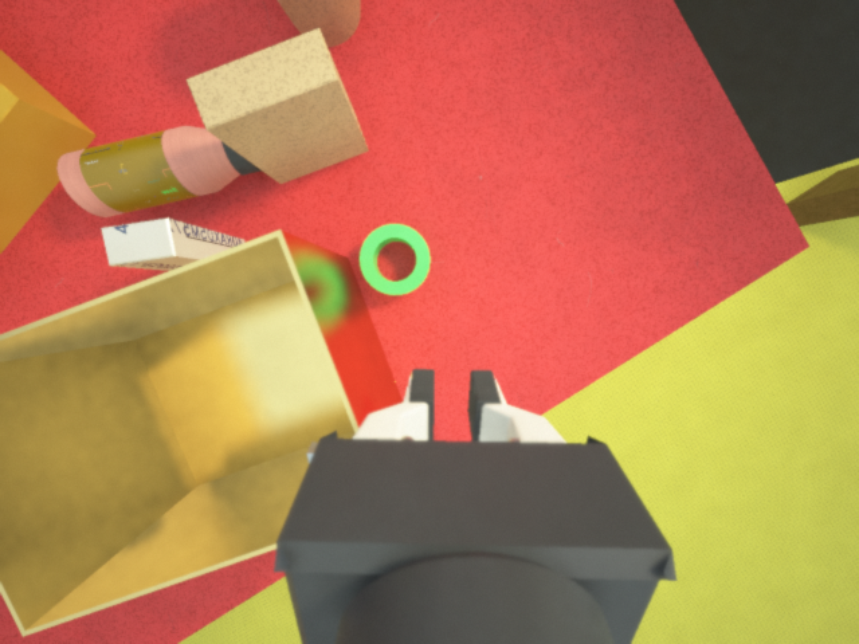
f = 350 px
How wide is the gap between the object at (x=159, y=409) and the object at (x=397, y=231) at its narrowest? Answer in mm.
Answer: 9
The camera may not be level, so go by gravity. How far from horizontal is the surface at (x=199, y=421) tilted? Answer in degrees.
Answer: 0
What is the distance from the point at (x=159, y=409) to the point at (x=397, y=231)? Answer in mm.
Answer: 235
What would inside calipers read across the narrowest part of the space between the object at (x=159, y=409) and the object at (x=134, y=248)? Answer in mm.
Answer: 20
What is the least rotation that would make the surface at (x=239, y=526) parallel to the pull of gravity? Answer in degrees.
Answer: 0
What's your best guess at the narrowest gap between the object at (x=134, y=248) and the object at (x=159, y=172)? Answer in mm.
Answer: 30
